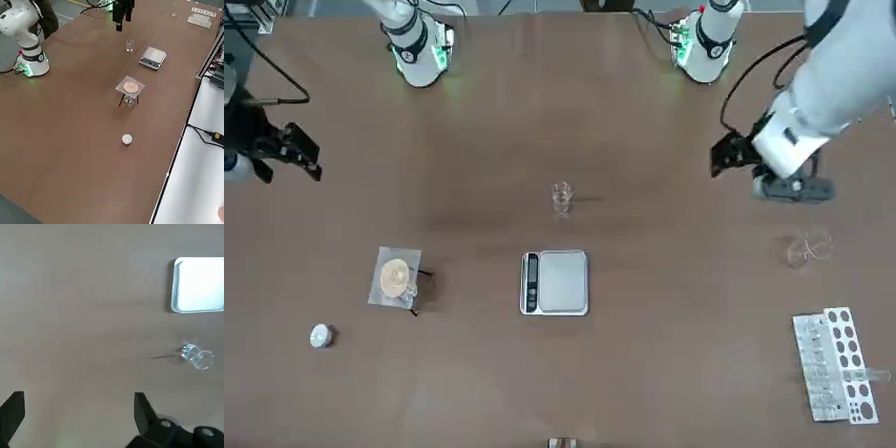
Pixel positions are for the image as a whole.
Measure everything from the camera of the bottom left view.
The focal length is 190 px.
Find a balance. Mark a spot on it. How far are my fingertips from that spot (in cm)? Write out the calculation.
Where the fingertips would meet: pixel (80, 395), depth ≈ 15.6 cm
Balance: pixel (206, 284), depth ≈ 51.3 cm
Ahead = object depth − fingertip depth = 51.3 − 15.6 = 35.7 cm
Right of the fingertips ≈ 32.5 cm
Down from the fingertips ≈ -18.4 cm
Total distance = √(ahead² + right² + down²) = √(35.7² + 32.5² + (-18.4)²) = 51.7 cm
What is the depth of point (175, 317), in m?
0.563
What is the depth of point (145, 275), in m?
0.525
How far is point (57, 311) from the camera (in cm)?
53.0
